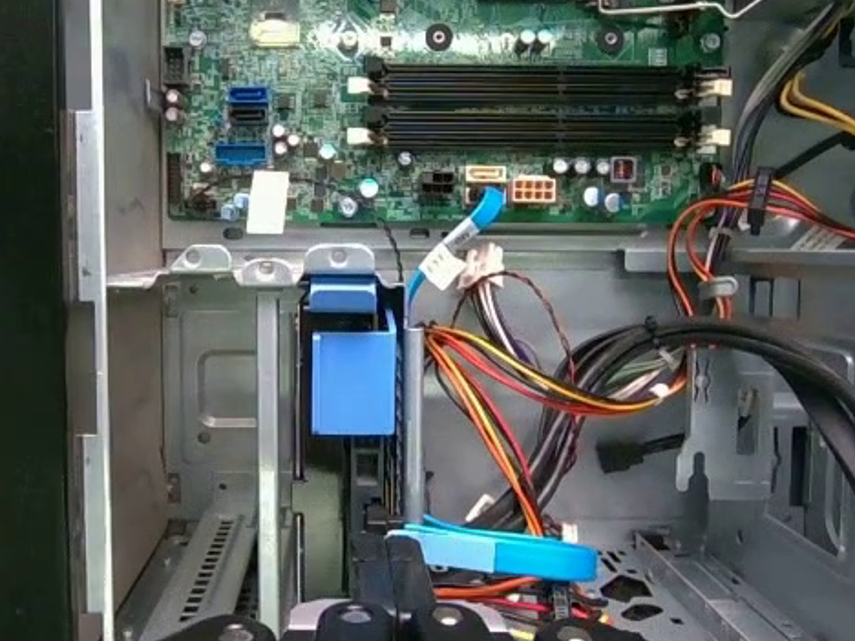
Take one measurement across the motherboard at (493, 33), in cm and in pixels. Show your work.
Actual size ≈ 24.3 cm
Opposite edges: (165, 33), (722, 33)
Size in the image = 722 − 165 = 557 px
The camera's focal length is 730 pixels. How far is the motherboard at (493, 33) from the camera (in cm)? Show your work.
Distance from the camera = focal length × actual size ÷ size in the image = 730 × 24.3 ÷ 557 = 31.8 cm
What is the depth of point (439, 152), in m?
0.315
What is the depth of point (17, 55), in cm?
16.0
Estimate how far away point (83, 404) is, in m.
0.171
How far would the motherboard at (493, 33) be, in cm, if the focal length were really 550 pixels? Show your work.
Distance from the camera = focal length × actual size ÷ size in the image = 550 × 24.3 ÷ 557 = 24.0 cm
